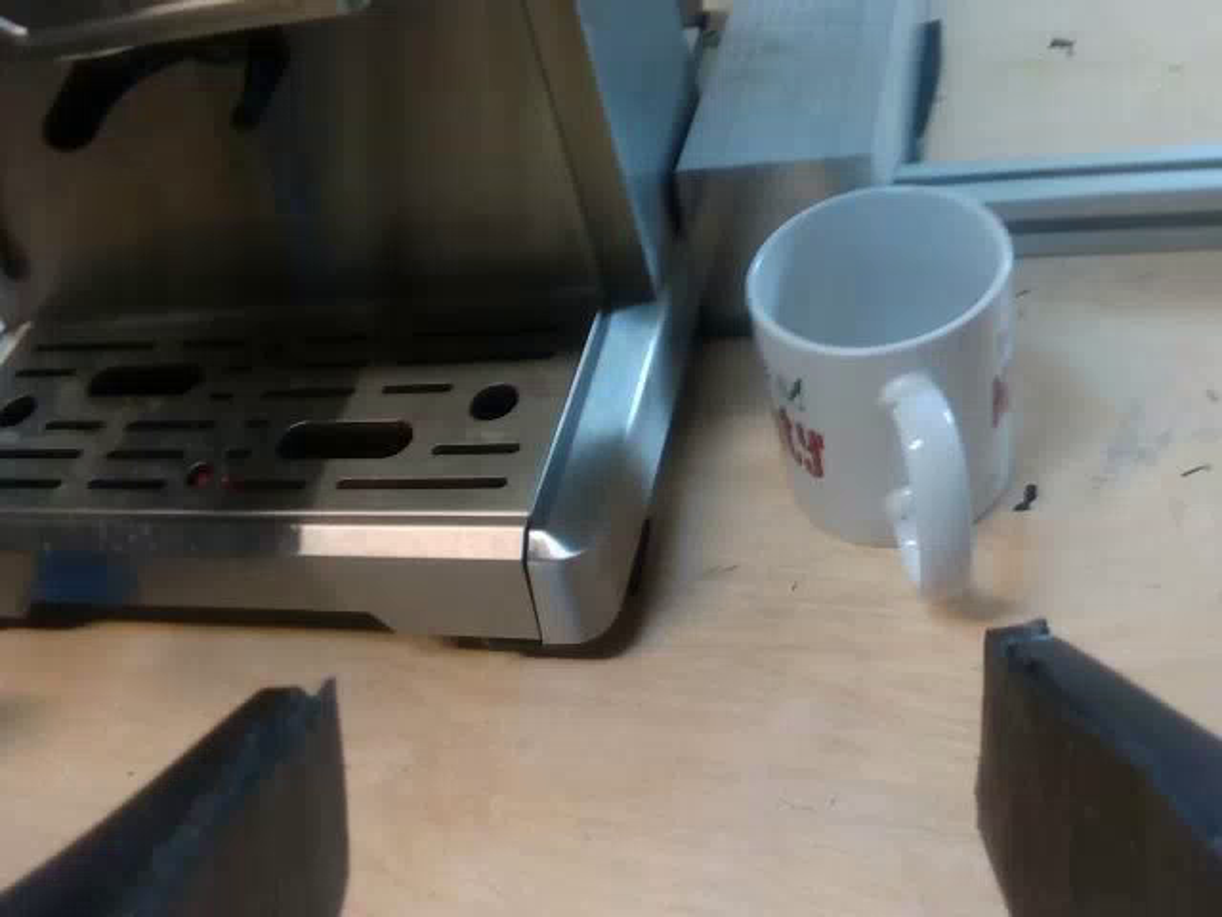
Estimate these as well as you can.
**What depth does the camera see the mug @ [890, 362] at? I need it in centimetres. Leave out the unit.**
34.0

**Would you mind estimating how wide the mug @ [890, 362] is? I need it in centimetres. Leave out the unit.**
7.6

